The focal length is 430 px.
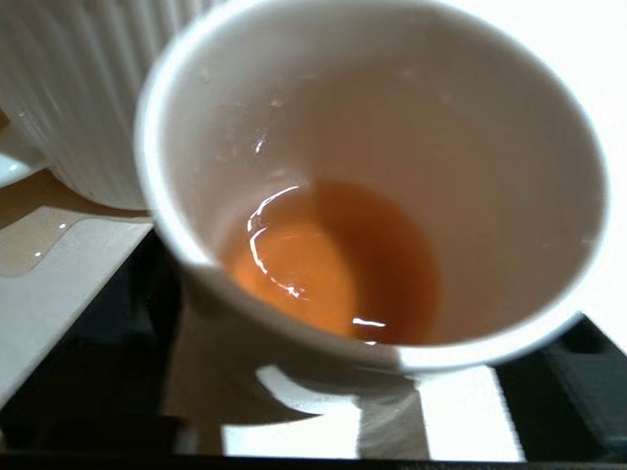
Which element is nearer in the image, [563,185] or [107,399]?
[107,399]

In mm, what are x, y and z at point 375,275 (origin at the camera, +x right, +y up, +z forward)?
(23, -15, 162)

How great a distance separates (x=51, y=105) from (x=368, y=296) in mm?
119

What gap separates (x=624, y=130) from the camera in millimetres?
250

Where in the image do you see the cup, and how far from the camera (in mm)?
(367,183), 158 mm

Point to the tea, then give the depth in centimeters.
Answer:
[329,267], 16.4 centimeters

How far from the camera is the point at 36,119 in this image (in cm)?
12.4

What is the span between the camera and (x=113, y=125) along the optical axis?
12.7cm

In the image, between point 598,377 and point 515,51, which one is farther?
point 515,51

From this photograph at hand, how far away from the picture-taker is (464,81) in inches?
4.78

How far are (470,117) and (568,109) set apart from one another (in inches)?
1.06

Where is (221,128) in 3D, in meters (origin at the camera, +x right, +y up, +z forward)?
(-0.027, 0.030, 0.122)

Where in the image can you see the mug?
(68, 84)

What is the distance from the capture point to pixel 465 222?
0.448ft

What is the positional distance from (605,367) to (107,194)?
15.8cm

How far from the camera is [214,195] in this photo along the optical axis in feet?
0.439

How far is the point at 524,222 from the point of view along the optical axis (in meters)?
0.114

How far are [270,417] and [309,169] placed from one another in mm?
87

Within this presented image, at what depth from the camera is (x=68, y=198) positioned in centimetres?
16.9

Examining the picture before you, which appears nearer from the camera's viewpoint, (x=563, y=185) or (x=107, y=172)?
(x=563, y=185)
